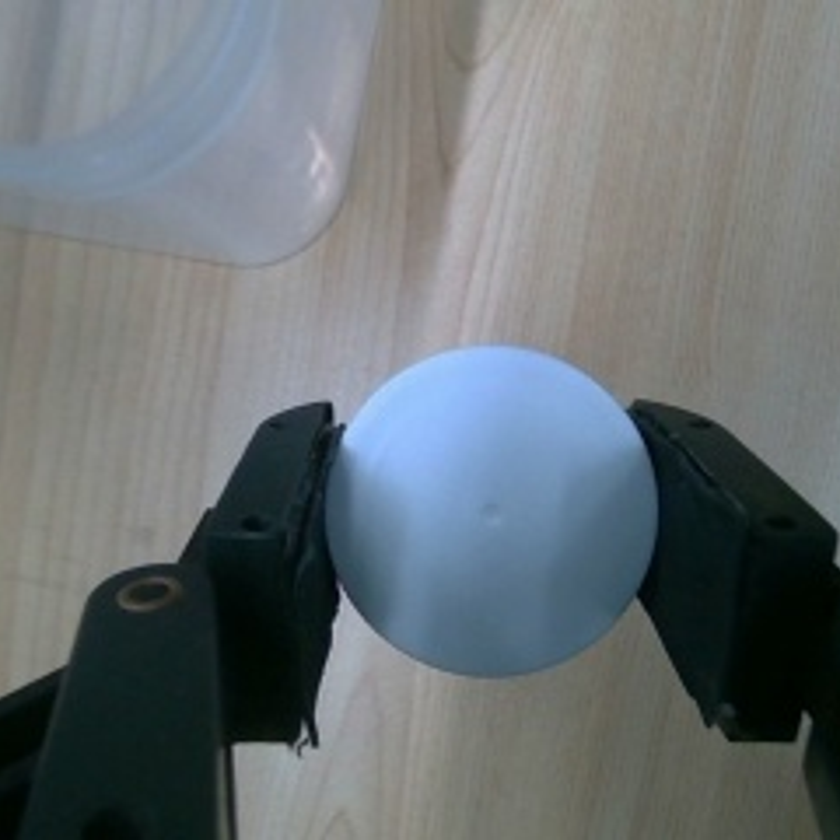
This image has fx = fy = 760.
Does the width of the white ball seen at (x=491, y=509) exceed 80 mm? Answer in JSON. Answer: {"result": false}
